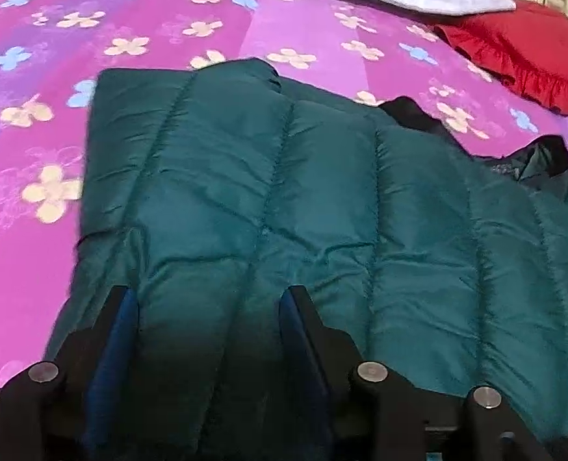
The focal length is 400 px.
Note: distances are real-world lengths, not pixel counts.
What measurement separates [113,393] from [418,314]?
4.07 inches

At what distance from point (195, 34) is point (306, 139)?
22.0cm

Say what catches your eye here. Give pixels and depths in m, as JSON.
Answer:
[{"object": "green padded jacket", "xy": [373, 226], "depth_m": 0.157}, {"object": "red cushion", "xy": [535, 57], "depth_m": 0.404}]

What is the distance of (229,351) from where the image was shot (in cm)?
11.9

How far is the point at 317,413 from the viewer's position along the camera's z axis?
82 mm

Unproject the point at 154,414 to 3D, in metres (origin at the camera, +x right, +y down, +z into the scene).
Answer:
(-0.036, 0.055, 0.105)

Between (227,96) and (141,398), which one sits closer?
(141,398)

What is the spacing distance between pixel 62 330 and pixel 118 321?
3.3 cm

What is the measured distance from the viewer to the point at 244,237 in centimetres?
14.1

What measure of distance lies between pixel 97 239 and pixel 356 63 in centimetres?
30.3

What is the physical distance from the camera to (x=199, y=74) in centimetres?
18.5

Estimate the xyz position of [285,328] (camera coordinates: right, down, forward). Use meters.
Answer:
(0.001, 0.029, 0.115)

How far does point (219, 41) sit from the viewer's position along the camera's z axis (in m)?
0.32

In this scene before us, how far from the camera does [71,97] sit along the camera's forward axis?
24.1 cm

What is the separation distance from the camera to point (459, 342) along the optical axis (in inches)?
5.25

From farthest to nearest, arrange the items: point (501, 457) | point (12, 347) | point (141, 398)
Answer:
point (12, 347) → point (141, 398) → point (501, 457)

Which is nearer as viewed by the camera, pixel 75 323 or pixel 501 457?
pixel 501 457

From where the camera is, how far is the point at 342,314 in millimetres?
133
